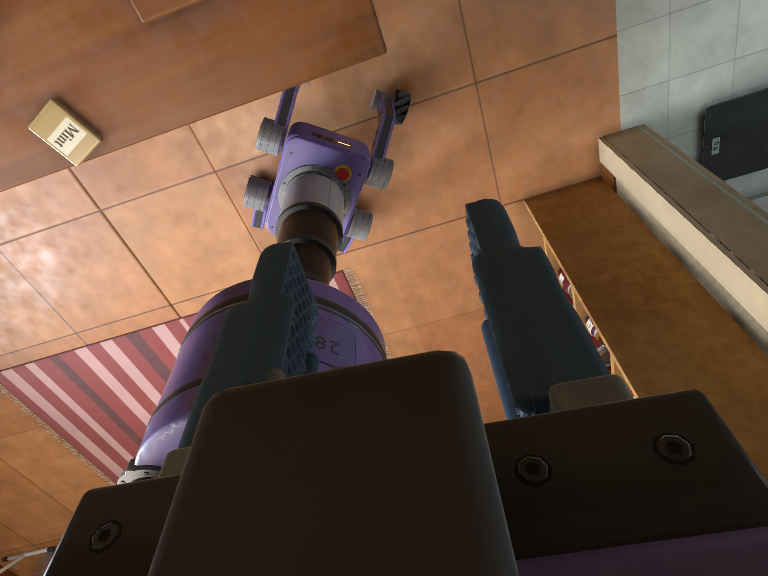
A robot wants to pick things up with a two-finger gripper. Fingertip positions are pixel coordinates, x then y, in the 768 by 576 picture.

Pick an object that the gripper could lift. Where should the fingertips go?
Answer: [[52, 150], [84, 113]]

